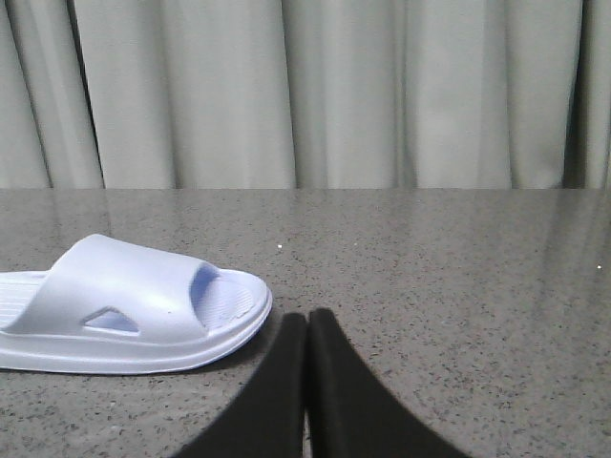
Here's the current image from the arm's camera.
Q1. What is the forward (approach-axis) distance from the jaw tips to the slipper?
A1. It's 13.0 cm.

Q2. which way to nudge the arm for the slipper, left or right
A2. Should be left.

